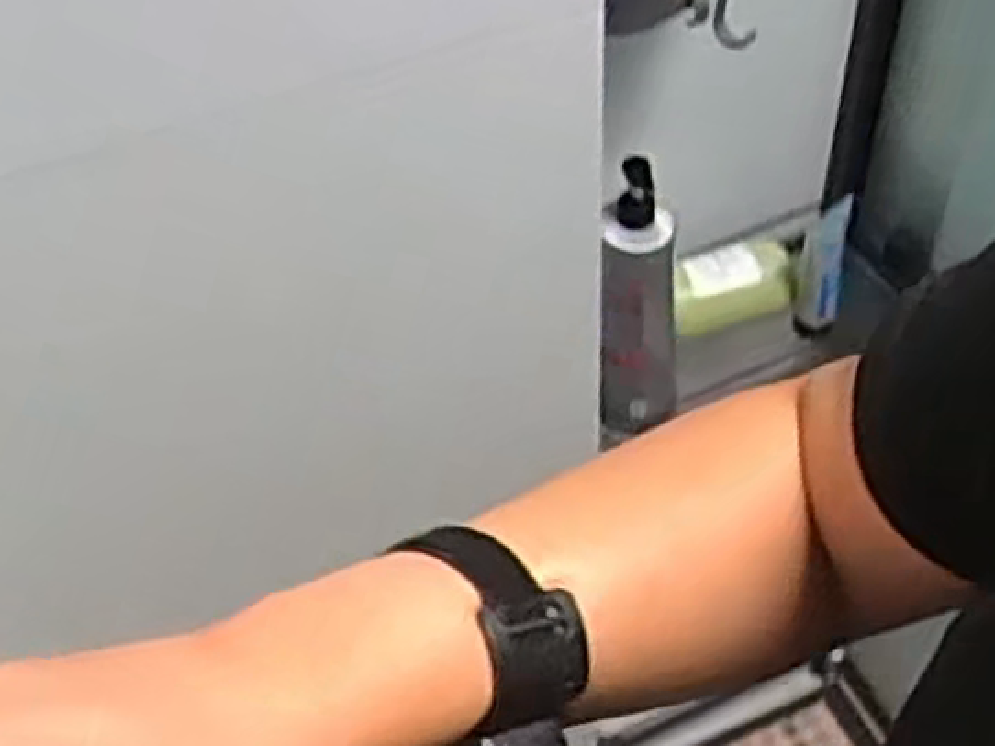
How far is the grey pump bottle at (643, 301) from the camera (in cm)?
111.6
